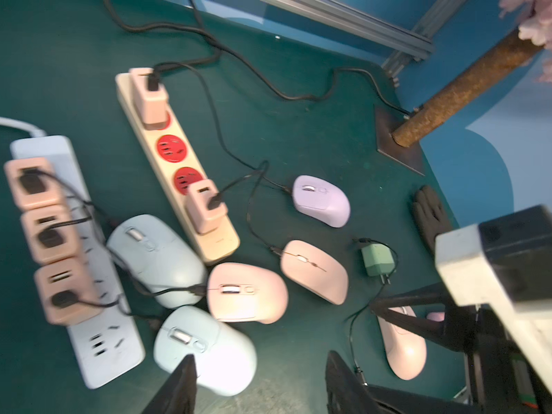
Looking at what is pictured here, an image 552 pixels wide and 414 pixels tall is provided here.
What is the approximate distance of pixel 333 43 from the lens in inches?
23.18

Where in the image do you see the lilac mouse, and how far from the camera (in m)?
(323, 200), 0.352 m

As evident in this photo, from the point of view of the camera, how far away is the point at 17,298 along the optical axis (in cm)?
18.5

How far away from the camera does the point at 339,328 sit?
0.317 metres

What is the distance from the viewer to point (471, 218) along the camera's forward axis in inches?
22.53

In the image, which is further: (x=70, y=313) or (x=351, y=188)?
(x=351, y=188)

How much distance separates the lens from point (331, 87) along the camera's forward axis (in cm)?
52.1

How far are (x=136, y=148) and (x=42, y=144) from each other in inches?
3.43

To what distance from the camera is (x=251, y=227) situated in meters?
0.315

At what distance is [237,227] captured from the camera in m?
0.306

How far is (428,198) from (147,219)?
20.30 inches

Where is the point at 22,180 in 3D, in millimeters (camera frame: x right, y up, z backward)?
(-191, 19, -164)

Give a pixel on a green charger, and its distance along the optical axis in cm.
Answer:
(376,257), 36.5 cm

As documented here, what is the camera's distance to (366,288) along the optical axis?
14.34 inches

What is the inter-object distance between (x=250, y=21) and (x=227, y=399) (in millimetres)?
596

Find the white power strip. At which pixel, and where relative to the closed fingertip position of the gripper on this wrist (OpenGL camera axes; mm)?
[106,341], offset (-141, -51, -92)

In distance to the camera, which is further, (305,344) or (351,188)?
(351,188)

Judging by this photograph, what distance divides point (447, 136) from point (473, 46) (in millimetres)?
173

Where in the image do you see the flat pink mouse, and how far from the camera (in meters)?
[316, 270], 0.308 meters

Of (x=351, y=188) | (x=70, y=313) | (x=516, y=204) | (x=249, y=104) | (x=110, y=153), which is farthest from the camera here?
(x=516, y=204)

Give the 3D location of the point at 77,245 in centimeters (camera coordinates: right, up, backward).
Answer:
(-15.3, -2.7, -16.6)

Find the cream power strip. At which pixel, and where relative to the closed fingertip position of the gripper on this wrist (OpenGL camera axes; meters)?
[177, 168], offset (-0.110, 0.098, -0.178)
